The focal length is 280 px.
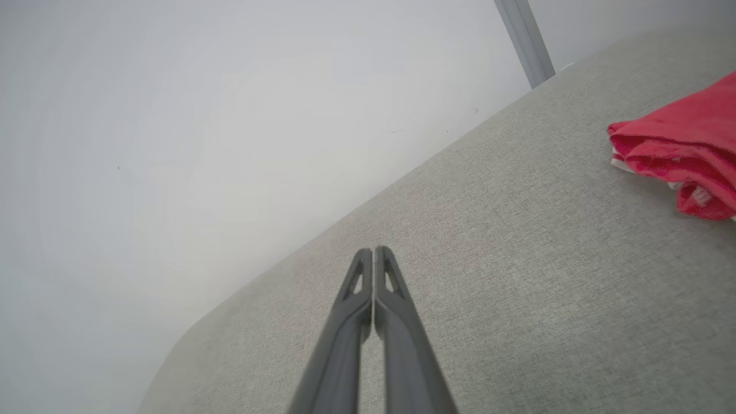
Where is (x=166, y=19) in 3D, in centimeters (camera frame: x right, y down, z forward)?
(-28.6, -26.7, 39.2)

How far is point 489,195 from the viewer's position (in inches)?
10.68

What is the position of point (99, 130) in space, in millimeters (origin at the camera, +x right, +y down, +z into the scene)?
(-437, -125, 449)

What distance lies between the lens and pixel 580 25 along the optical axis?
18.68 inches

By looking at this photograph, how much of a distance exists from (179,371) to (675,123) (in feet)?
2.232

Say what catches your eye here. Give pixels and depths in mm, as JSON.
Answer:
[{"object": "grey post", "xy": [525, 41], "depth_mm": 494}, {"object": "grey fabric-covered counter", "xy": [535, 276], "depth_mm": 191}, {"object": "garment", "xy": [681, 144], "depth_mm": 143}, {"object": "pale wall", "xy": [201, 144], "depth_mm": 479}]

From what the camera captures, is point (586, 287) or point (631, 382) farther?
point (586, 287)

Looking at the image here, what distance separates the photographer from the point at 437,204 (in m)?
0.311

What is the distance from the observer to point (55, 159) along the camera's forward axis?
1.494ft

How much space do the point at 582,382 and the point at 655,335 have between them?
0.043m

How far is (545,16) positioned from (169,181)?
71.5cm

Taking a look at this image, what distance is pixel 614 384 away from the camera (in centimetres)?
13.4

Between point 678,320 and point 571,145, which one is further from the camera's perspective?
point 571,145

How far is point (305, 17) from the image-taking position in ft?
1.405

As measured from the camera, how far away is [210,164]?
0.496 m

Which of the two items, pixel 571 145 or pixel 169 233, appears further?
pixel 169 233

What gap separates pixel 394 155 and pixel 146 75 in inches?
16.61

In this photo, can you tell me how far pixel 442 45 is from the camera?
0.479 m
